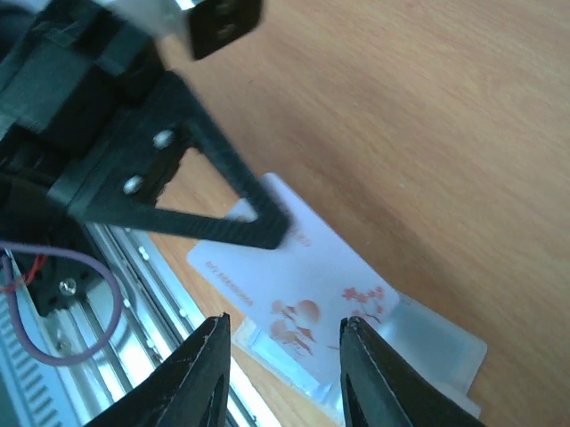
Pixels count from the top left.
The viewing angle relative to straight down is 25°.
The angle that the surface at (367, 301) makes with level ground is 26°.
